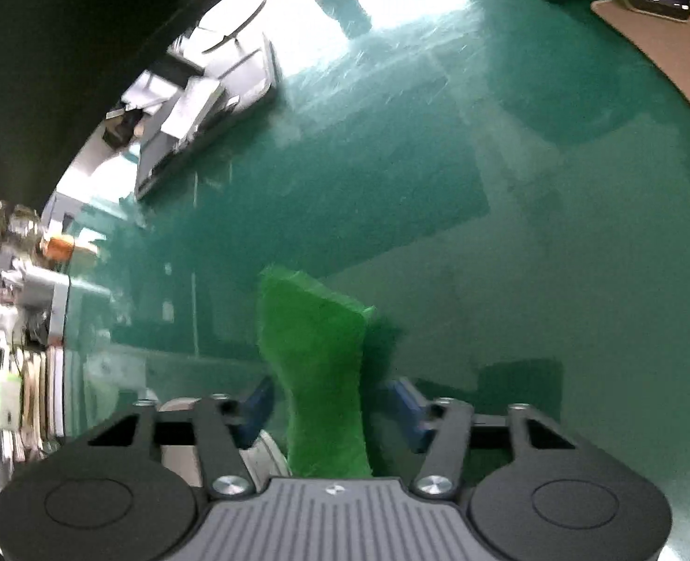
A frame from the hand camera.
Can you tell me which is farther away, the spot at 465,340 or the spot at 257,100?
spot at 257,100
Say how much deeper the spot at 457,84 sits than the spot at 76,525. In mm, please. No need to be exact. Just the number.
173
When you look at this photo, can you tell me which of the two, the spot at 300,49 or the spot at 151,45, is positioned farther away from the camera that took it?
spot at 300,49
